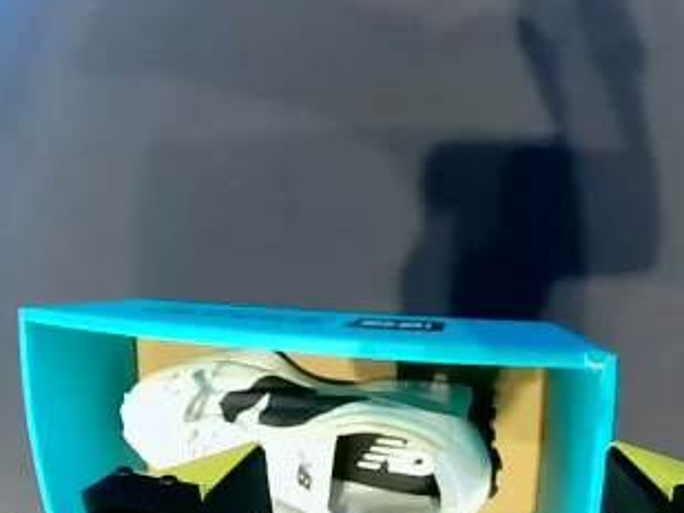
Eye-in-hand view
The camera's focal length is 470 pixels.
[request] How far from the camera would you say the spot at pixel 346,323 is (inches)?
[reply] The distance from the camera to the spot at pixel 346,323 is 10.6 in.
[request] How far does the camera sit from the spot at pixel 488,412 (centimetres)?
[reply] The estimated depth of the spot at pixel 488,412 from the camera is 32.3 cm.
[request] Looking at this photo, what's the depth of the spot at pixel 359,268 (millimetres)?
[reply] The depth of the spot at pixel 359,268 is 357 mm.
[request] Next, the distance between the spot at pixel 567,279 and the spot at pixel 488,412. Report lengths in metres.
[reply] As the crow flies, the spot at pixel 567,279 to the spot at pixel 488,412 is 0.116 m.
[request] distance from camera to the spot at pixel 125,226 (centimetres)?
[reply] The distance from the camera to the spot at pixel 125,226 is 42.1 cm.
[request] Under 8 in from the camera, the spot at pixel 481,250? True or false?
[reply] false
